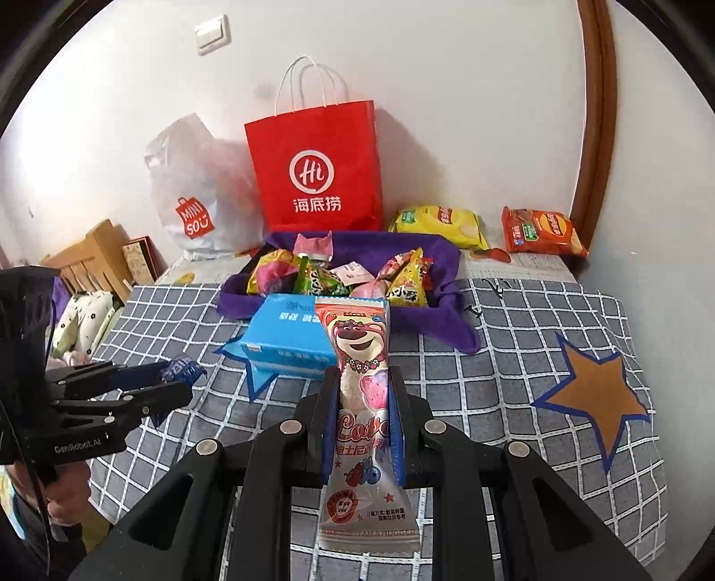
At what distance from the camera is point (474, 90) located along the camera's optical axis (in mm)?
372

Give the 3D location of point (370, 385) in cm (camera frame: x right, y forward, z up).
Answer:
(0.3, 10.7, -3.2)

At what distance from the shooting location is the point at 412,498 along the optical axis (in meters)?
0.190

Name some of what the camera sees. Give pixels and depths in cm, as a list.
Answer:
- pink Lotso bear snack packet (362, 358): 11.5 cm

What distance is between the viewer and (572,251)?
445 millimetres

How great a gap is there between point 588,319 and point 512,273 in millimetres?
158

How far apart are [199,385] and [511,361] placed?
0.386m

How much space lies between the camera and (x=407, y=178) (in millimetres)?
528

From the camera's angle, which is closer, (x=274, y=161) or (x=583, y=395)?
(x=583, y=395)

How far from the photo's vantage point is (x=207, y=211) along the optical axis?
47.3 cm

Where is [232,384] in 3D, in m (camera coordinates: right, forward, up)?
(-0.160, 0.300, -0.098)

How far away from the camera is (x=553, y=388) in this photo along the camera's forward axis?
0.811 ft

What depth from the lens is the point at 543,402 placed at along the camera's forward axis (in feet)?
0.778

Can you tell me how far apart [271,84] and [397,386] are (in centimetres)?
59.7

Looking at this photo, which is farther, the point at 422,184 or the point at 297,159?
the point at 422,184

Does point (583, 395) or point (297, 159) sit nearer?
point (583, 395)

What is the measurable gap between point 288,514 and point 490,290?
39.9 cm

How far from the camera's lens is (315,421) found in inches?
3.25
